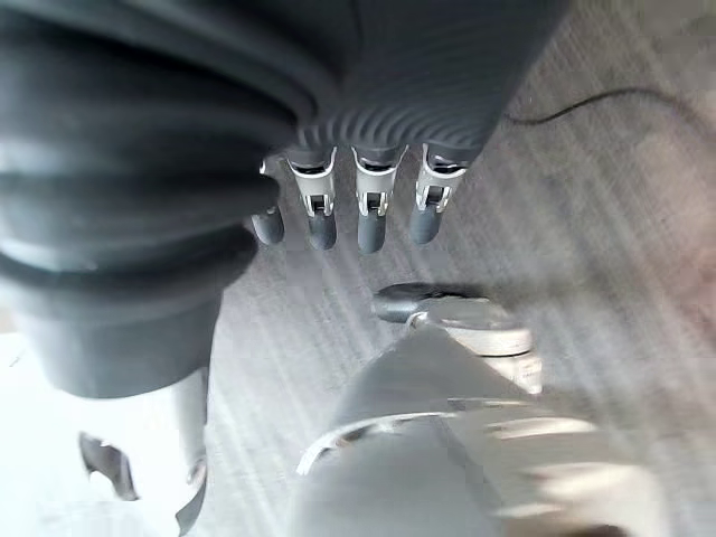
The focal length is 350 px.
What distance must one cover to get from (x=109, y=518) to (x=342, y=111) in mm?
1153

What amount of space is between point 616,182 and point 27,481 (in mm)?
1481

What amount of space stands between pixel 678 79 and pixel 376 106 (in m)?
0.692

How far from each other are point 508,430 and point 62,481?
1.154m

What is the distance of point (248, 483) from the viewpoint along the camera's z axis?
0.759 meters

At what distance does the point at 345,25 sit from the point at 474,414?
188 mm

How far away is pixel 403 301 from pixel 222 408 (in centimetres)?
45.4

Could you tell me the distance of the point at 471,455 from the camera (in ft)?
0.539

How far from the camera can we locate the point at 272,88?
0.171 feet

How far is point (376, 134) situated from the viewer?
3.37 inches

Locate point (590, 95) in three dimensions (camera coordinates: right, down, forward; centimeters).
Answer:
(37.3, -28.8, 52.8)

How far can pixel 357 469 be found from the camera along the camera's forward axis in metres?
0.166

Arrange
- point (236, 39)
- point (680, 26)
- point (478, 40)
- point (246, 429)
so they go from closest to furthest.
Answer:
point (236, 39) → point (478, 40) → point (680, 26) → point (246, 429)

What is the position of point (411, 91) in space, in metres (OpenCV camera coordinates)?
(0.014, -0.040, 0.072)

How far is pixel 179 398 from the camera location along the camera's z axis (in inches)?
2.54

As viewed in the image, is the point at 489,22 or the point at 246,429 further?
the point at 246,429

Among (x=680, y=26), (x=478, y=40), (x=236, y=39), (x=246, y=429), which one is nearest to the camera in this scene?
(x=236, y=39)

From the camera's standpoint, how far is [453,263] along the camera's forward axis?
0.601 metres

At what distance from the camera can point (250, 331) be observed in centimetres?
71.3

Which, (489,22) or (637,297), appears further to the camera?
(637,297)

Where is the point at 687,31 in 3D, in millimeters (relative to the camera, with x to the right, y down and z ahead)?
(498, -368, 488)

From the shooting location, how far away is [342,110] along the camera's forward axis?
74 mm
